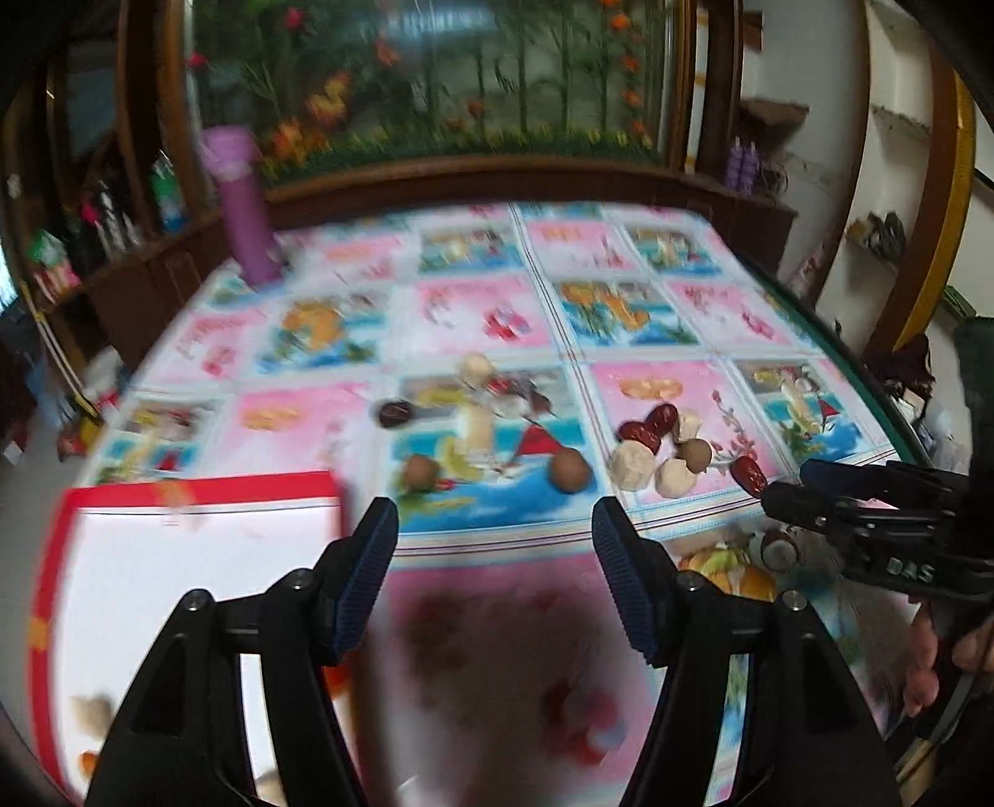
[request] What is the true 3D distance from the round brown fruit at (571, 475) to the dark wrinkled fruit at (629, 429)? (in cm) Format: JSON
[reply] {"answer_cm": 5.5}
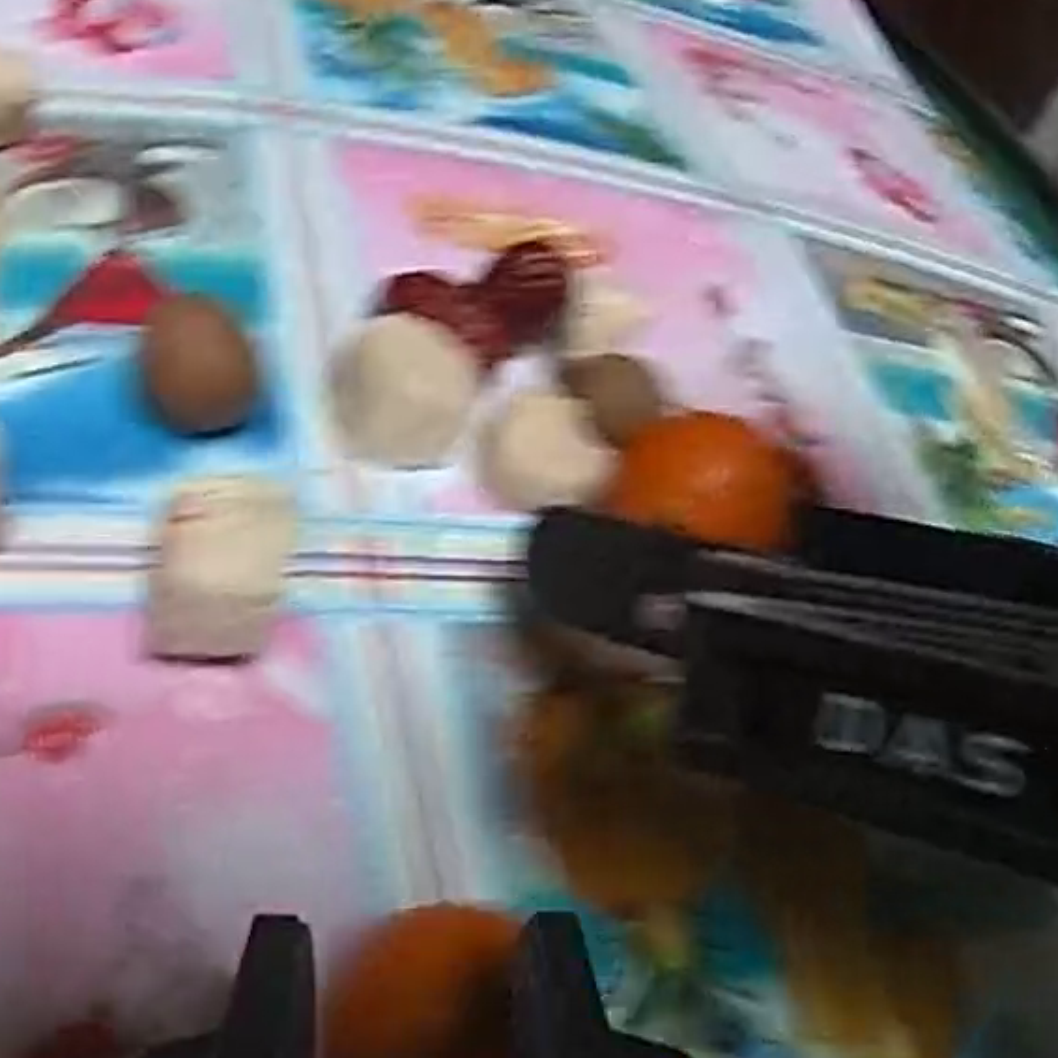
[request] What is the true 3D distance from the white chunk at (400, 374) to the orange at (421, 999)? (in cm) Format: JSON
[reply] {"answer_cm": 11.8}
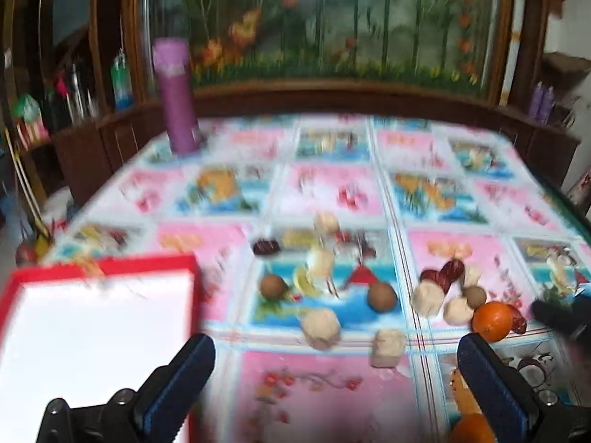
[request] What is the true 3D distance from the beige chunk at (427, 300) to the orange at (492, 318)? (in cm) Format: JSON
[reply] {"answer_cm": 5.6}
